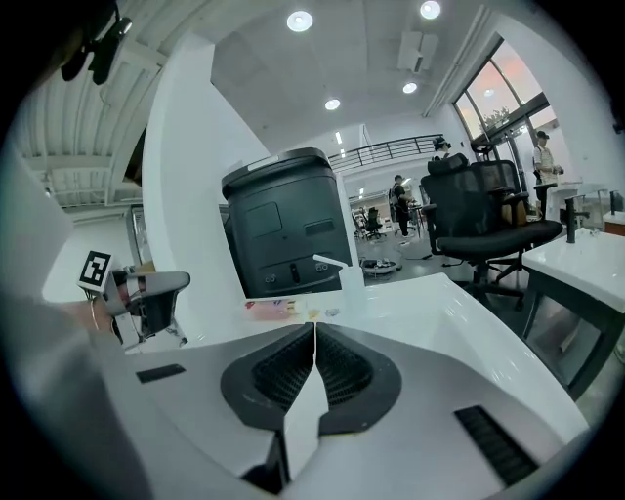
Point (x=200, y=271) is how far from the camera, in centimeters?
Approximately 43.3 cm
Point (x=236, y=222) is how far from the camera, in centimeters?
Approximately 62.3 cm
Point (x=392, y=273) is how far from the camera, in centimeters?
Approximately 169.3 cm
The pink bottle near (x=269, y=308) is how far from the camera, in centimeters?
Approximately 41.2 cm
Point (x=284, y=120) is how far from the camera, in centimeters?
Approximately 404.1 cm
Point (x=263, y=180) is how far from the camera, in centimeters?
Approximately 57.2 cm
